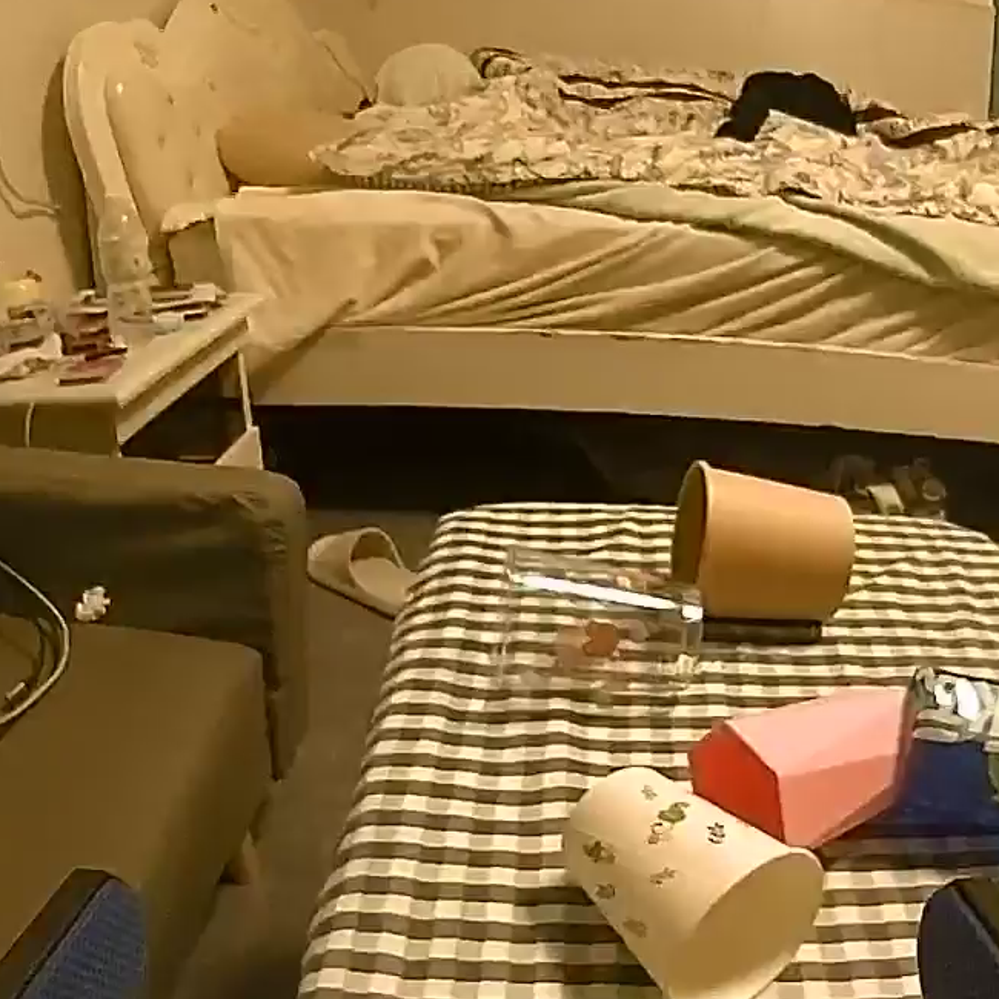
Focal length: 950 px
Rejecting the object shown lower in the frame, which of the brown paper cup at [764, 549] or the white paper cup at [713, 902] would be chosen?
The brown paper cup
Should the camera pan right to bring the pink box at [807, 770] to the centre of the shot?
Yes
